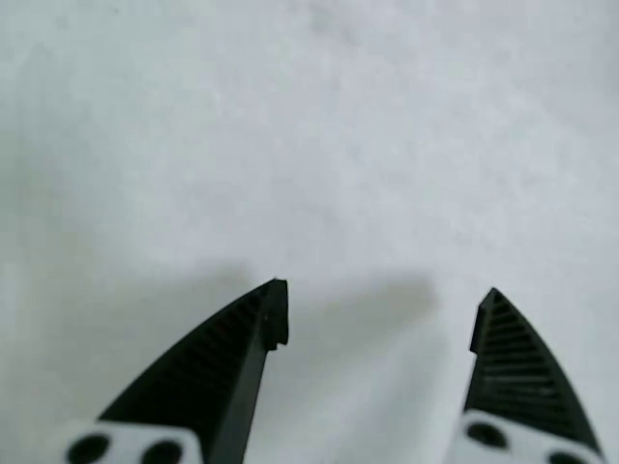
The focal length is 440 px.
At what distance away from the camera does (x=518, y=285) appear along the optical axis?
0.457 ft

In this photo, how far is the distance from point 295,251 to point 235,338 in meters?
0.044

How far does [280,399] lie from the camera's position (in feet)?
0.451

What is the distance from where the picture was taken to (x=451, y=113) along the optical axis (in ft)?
0.477

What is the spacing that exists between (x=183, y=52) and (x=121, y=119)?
0.031 meters

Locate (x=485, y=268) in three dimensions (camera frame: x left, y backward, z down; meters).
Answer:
(-0.056, -0.140, 0.012)

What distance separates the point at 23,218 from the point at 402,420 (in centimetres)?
14.2

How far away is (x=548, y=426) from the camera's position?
7.9cm

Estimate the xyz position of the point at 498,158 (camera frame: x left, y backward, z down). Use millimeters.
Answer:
(-62, -143, -24)

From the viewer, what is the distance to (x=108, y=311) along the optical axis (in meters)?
0.143

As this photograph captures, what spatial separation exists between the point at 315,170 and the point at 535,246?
0.245 feet

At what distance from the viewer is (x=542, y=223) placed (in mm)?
141

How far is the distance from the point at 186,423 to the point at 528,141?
0.130 meters

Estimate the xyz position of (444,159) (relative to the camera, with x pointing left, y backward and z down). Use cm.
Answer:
(-4.4, -14.4, -2.3)

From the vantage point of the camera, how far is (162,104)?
0.149 meters

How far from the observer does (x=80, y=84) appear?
0.152 m

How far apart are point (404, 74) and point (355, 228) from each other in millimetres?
55

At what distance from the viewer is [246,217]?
14.3 cm
